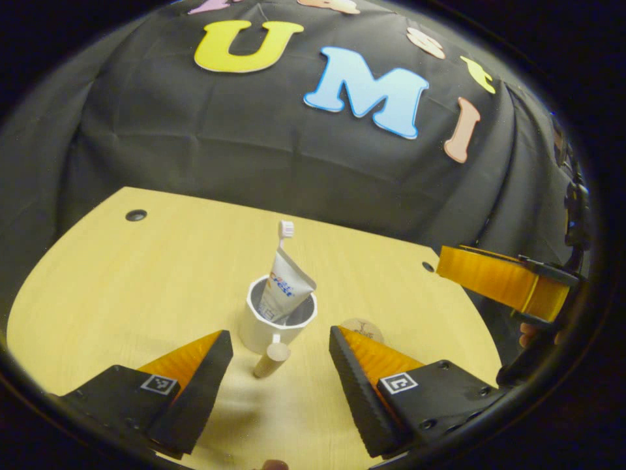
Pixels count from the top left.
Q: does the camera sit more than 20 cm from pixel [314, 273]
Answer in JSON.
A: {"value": true}
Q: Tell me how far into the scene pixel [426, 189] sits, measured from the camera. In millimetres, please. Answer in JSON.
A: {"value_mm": 714}
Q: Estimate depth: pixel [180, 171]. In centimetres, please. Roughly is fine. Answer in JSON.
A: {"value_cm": 55}
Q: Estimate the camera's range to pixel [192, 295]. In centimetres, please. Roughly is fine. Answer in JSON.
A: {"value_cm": 28}
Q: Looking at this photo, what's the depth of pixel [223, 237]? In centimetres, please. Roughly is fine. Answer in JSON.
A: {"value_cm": 44}
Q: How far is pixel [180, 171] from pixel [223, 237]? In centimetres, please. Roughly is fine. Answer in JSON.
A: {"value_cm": 35}
